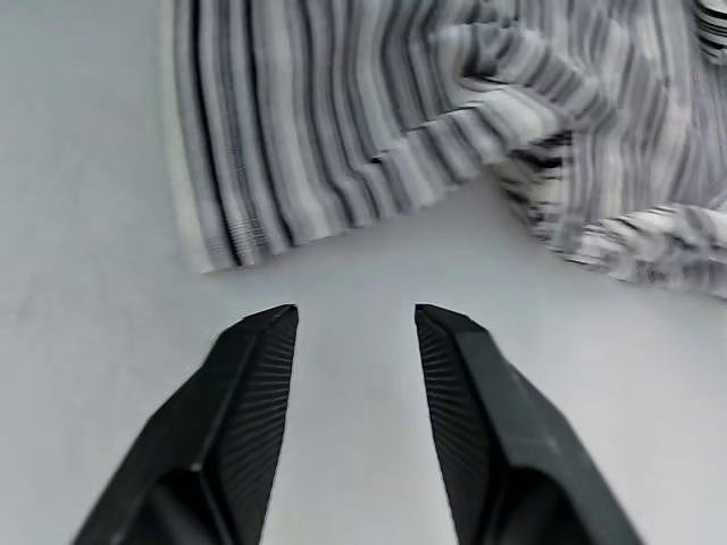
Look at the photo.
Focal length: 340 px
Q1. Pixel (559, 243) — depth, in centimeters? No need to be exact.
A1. 17 centimeters

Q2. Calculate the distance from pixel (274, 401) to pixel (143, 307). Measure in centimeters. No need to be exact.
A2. 7 centimeters

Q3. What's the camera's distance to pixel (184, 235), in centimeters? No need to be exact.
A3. 12 centimeters

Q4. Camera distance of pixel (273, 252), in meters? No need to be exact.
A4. 0.13 meters

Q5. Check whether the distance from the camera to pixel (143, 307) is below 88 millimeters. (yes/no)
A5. no

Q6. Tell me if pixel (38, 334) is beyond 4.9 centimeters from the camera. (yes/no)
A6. yes

